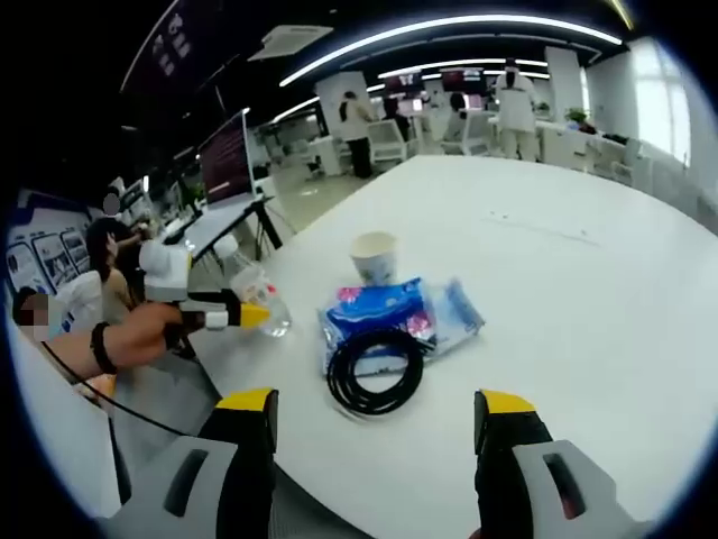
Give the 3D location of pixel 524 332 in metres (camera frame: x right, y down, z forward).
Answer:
(0.203, 0.069, 0.259)

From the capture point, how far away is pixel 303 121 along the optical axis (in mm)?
3952

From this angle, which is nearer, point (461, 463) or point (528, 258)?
point (461, 463)

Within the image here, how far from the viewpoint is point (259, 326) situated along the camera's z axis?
318 mm

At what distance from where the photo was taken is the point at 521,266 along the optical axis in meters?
0.349

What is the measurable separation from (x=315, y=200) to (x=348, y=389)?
10.317ft

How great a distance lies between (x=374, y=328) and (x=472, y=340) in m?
0.128

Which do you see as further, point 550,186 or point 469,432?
point 550,186

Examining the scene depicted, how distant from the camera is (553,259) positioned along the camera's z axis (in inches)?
13.29

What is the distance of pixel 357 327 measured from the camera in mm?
302

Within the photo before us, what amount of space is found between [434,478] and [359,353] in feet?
0.579

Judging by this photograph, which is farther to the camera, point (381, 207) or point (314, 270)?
point (381, 207)

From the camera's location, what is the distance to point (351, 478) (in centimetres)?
18.1

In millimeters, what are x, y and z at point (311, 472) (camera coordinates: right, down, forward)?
(-64, 210, 191)

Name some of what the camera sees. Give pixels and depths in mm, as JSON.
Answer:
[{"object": "white paper cup", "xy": [374, 257], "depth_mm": 325}]

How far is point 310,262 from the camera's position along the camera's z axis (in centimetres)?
51.4

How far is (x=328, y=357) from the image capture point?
0.955 feet

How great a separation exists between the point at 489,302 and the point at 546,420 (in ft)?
0.618
